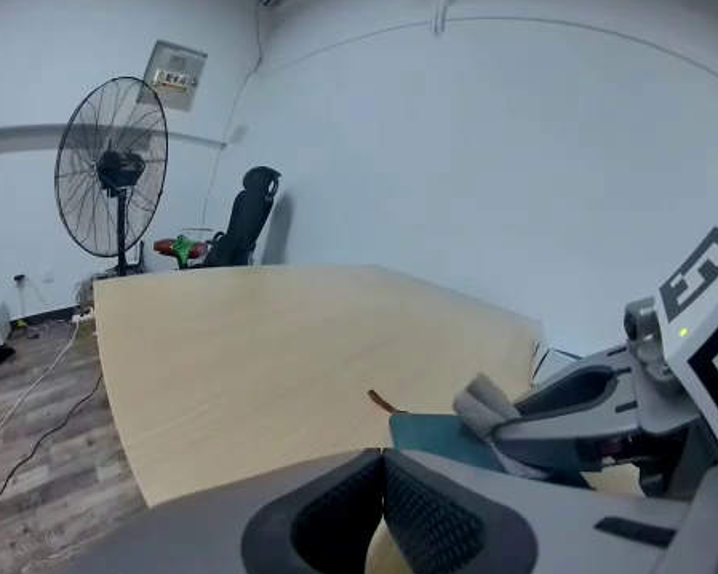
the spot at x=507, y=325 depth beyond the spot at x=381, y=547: 49.6 cm.
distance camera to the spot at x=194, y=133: 172.5 cm.
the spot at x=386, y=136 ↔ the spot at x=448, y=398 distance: 126.7 cm.
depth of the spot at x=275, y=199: 168.3 cm.
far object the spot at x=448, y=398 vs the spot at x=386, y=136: The spot at x=386, y=136.
